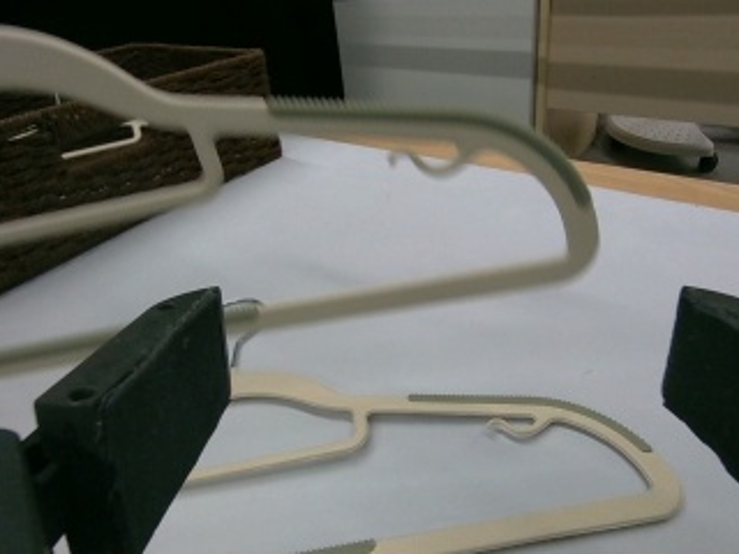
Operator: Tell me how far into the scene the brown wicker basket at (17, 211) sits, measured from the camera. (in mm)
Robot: 415
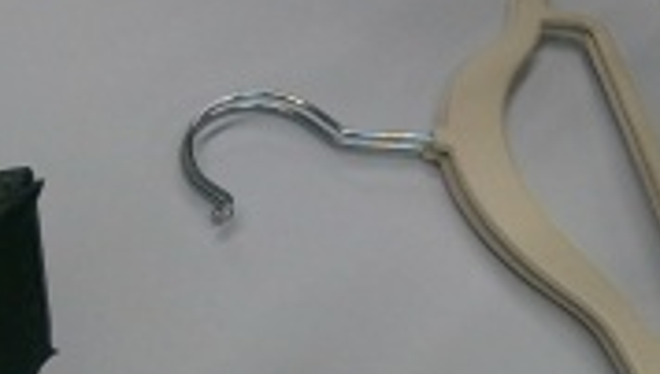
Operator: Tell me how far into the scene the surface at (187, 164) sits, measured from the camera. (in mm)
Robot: 241
